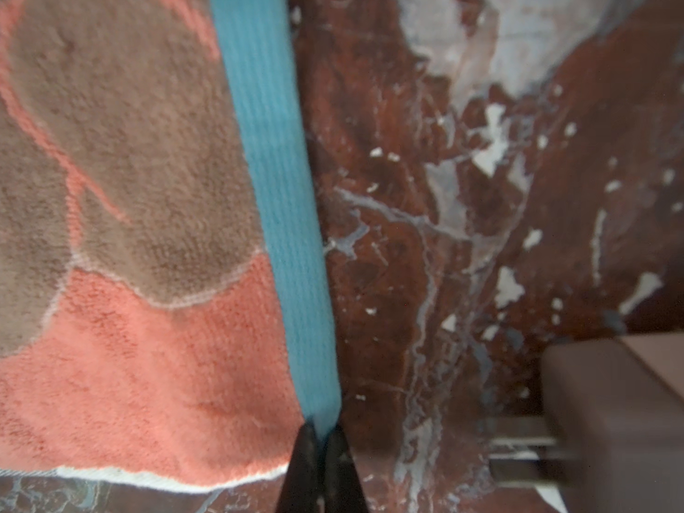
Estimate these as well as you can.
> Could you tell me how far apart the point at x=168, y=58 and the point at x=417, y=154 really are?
57mm.
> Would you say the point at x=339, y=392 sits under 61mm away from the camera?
No.
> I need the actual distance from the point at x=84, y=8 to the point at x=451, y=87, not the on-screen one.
79mm.
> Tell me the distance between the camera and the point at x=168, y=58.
64mm.
